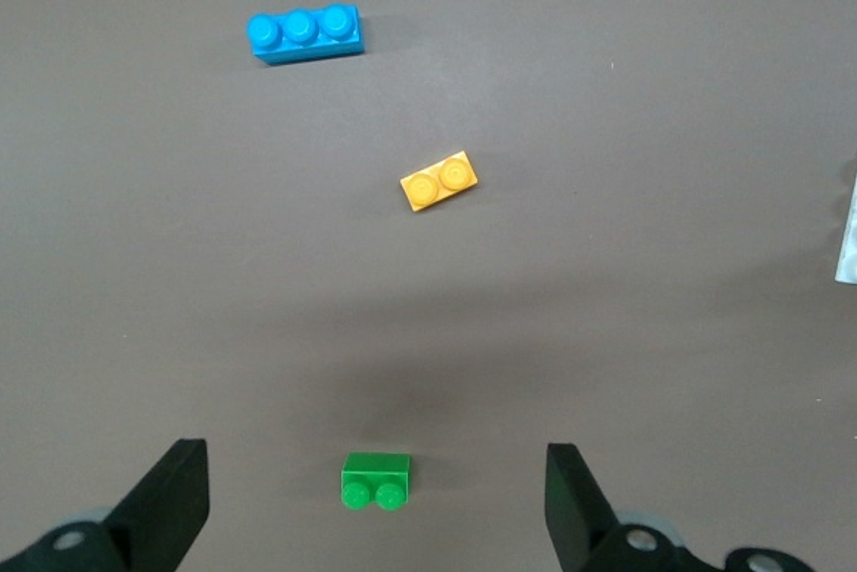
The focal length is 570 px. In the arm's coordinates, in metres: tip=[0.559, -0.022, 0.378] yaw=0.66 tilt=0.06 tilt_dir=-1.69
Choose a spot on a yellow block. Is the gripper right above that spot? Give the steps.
Yellow block: pixel (439, 182)
Where the gripper would land: (424, 248)
Gap right in the image: about 0.015 m
Gap up in the image: about 0.064 m
Image right, in the arm's axes = (cos(yaw), sin(yaw)) = (cos(0.66), sin(0.66)) = (0.790, 0.613)
Image up, in the arm's axes = (-sin(yaw), cos(yaw)) = (-0.613, 0.790)
Move = gap right * image right + gap up * image up = 0.015 * (0.790, 0.613) + 0.064 * (-0.613, 0.790) = (-0.027, 0.060) m
Target = tip + move = (0.559, -0.022) + (-0.027, 0.060) = (0.532, 0.038) m
Length of the move = sqrt((-0.027)^2 + 0.060^2) = 0.066 m
Lined up (within 0.02 m)? 0.066 >= 0.02, so no
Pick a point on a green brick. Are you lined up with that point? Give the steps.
Green brick: pixel (376, 479)
Where the gripper would land: (424, 248)
Gap right in the image: about -0.047 m
Gap up in the image: about -0.208 m
Image right, in the arm's axes = (cos(yaw), sin(yaw)) = (cos(0.66), sin(0.66)) = (0.790, 0.613)
Image up, in the arm's axes = (-sin(yaw), cos(yaw)) = (-0.613, 0.790)
Move = gap right * image right + gap up * image up = -0.047 * (0.790, 0.613) + (-0.208) * (-0.613, 0.790) = (0.090, -0.193) m
Target = tip + move = (0.559, -0.022) + (0.090, -0.193) = (0.649, -0.215) m
Length of the move = sqrt(0.090^2 + (-0.193)^2) = 0.213 m
Lined up (within 0.02 m)? 0.213 >= 0.02, so no
